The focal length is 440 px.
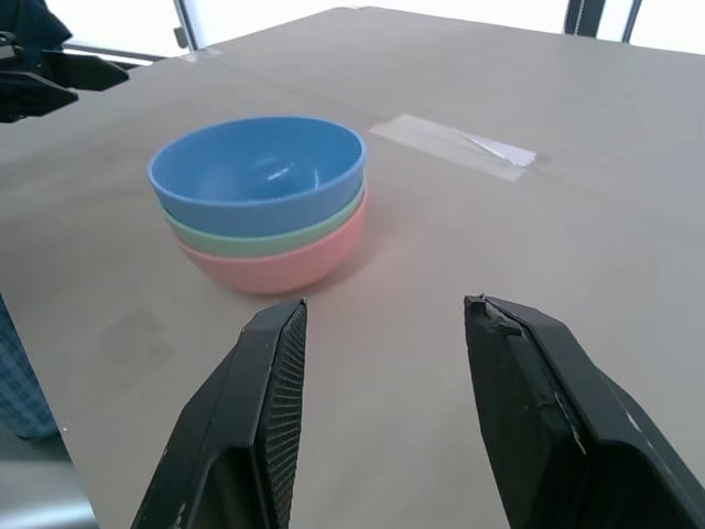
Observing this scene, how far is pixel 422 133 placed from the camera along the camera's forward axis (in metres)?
0.459

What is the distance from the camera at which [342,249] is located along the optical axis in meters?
0.273

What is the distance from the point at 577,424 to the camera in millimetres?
58

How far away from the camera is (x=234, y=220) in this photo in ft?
0.763

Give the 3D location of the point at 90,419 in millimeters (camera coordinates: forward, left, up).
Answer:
(242, 144, -87)

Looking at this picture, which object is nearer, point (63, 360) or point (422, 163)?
point (63, 360)

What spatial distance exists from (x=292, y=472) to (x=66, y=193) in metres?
0.460

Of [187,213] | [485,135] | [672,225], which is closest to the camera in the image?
[187,213]

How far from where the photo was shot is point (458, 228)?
13.32 inches

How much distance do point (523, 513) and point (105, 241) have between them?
0.381 metres

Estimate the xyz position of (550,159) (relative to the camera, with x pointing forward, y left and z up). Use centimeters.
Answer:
(40.2, -19.0, 9.8)

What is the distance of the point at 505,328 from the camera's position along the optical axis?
0.253 feet

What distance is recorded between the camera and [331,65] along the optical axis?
642 millimetres

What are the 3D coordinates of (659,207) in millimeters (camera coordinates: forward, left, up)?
(339, -247, 45)

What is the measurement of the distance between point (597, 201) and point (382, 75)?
353 millimetres

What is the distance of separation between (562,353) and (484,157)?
37.9 cm

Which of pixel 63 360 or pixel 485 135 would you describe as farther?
pixel 485 135

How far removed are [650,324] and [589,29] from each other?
0.793m

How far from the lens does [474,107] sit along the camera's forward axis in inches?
19.55

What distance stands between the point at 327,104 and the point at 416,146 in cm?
15.7

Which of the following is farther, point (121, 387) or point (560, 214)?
point (560, 214)

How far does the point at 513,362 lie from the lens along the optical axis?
2.77 inches

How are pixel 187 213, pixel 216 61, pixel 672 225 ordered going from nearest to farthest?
pixel 187 213
pixel 672 225
pixel 216 61
